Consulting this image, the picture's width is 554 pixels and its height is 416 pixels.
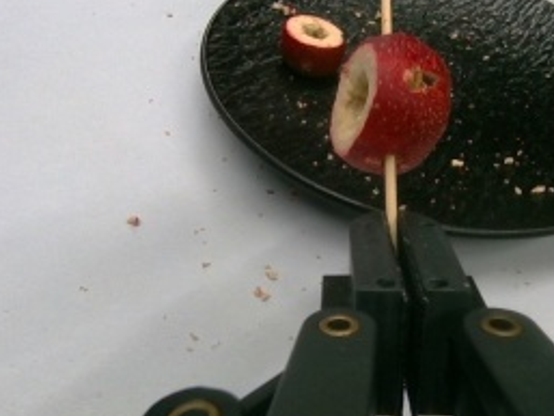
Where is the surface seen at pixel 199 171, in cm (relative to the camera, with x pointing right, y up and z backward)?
(-3.0, 1.4, -19.2)

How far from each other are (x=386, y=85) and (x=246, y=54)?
0.146 meters

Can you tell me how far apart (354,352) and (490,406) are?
0.75 inches

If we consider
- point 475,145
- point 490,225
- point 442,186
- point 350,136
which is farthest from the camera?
point 475,145

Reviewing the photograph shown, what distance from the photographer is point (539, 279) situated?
0.519ft

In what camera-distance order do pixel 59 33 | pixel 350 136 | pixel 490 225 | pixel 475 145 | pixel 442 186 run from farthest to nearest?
pixel 59 33 > pixel 475 145 > pixel 442 186 > pixel 490 225 > pixel 350 136

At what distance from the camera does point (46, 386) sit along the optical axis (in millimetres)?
137

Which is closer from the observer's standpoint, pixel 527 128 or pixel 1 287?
pixel 1 287

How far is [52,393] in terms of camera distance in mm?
136

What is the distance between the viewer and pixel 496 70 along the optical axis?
23.0 cm

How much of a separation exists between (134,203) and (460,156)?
0.129 meters

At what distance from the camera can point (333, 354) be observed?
6.3 centimetres

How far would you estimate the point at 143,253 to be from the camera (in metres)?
0.166

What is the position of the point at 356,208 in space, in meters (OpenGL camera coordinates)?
(0.026, 0.000, -0.150)

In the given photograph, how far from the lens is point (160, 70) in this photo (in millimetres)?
236

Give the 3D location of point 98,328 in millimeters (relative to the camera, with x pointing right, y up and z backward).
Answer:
(-53, -37, -149)

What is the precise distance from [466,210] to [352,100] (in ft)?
0.264

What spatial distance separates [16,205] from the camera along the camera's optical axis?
0.590 feet

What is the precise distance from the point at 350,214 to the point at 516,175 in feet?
0.223

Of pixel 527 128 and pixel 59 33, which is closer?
pixel 527 128

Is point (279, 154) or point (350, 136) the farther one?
point (279, 154)

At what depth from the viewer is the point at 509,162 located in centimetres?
18.1

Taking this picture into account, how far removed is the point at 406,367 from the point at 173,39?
22.2 centimetres
